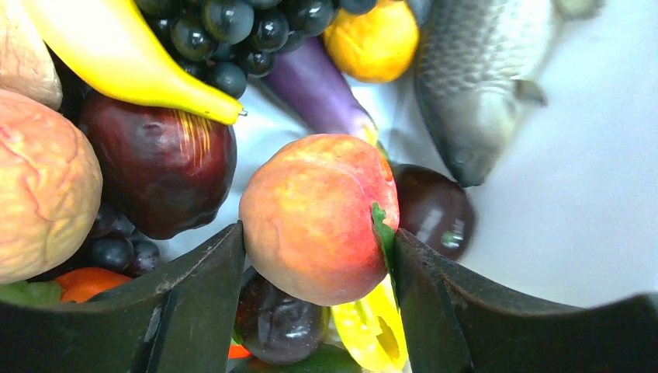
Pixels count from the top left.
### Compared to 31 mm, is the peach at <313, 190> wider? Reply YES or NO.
YES

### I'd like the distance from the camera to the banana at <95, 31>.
~112 mm

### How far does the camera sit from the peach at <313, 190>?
~122 mm

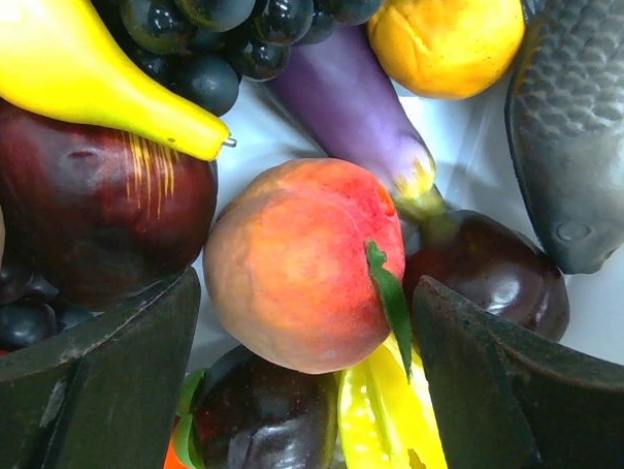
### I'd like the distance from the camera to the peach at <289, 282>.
~129 mm

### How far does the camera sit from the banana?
~92 mm

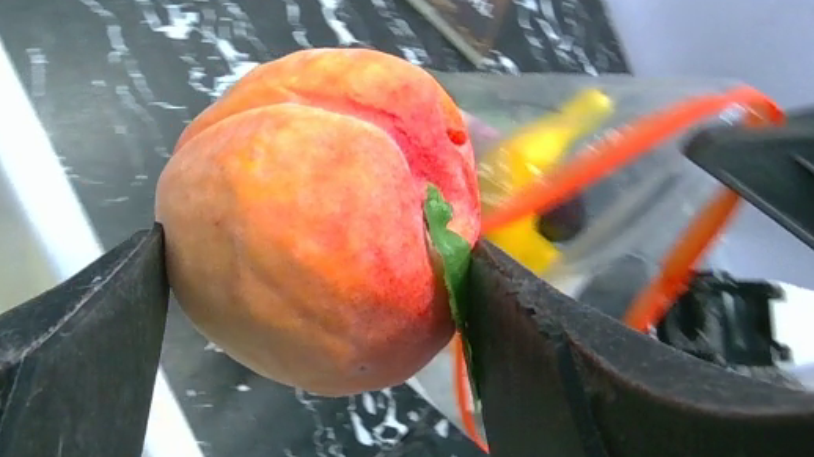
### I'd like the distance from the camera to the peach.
~122 mm

